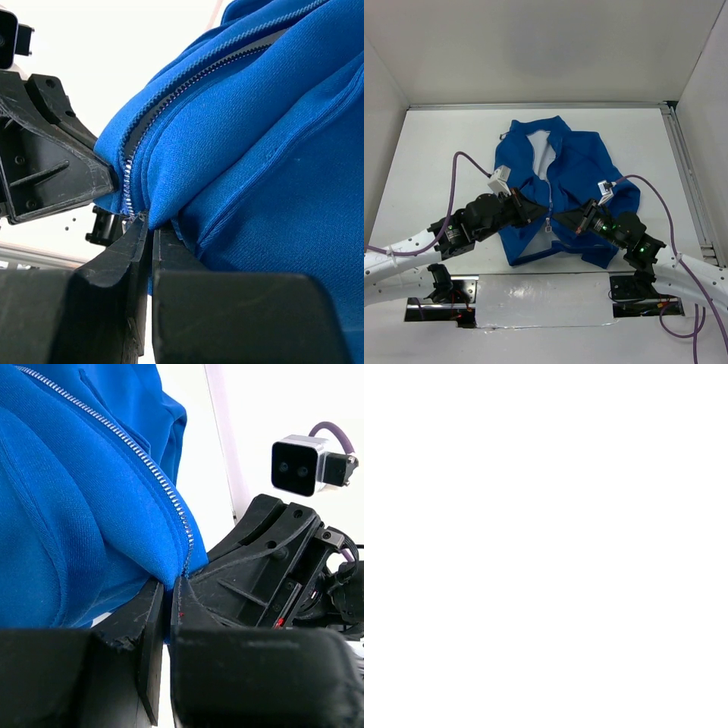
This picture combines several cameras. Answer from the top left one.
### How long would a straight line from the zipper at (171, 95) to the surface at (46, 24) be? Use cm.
It comes to 63.7 cm.

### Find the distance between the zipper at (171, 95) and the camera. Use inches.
5.5 in from the camera.

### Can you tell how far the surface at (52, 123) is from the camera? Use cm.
Estimated at 19.2 cm.

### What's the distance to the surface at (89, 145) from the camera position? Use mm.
It's roughly 173 mm from the lens.

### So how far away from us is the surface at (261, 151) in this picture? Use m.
I'd say 0.125 m.

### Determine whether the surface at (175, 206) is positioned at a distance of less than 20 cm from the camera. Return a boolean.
True

